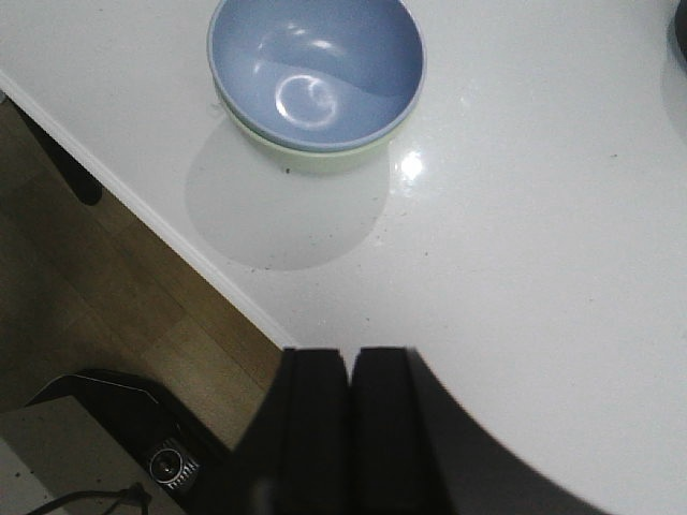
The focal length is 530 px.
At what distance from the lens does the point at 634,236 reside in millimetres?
375

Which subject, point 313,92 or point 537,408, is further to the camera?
point 313,92

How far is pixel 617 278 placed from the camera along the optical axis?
0.361 metres

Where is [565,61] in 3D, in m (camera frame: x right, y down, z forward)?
(0.184, -0.150, 0.436)

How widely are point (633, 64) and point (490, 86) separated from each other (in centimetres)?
12.8

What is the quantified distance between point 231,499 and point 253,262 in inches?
11.02

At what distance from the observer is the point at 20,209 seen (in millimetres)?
1188

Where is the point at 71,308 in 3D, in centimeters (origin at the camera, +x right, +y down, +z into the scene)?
(-55.9, 13.2, 110.9)

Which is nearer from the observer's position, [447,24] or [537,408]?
[537,408]

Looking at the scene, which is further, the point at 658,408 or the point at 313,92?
the point at 313,92

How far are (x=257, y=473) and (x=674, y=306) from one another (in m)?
0.366

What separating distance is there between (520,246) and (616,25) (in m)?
0.238

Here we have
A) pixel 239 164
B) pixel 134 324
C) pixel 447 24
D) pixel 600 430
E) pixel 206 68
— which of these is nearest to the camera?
pixel 600 430

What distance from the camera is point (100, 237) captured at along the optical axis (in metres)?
1.173

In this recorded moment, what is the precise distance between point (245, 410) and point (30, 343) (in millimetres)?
455

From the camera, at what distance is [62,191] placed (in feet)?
3.973

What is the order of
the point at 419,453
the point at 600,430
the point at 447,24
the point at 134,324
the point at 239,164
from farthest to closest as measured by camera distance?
the point at 134,324 > the point at 447,24 > the point at 239,164 > the point at 600,430 > the point at 419,453

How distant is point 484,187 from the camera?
0.383 m

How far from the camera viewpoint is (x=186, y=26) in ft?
1.383

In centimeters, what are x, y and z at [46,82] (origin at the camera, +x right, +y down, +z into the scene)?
(-21.5, -11.9, 39.1)

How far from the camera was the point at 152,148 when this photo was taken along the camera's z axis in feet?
1.233

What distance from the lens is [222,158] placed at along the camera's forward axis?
1.237ft

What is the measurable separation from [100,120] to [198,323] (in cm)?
78.5
